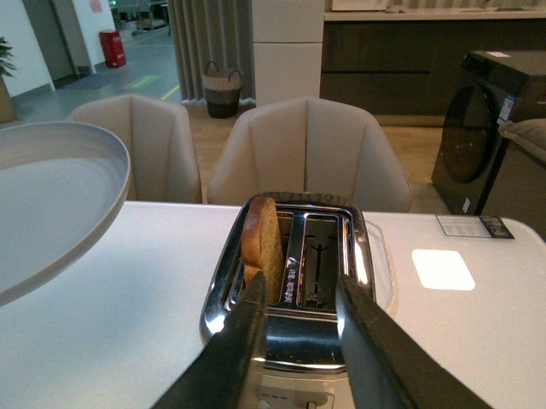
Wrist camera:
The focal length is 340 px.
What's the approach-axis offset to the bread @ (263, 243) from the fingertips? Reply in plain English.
Close to 18.8 centimeters.
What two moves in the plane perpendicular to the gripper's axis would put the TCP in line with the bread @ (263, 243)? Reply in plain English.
To line the gripper up with the bread @ (263, 243) in its own frame, it should move 1.8 centimeters to the left and 12.1 centimeters down.
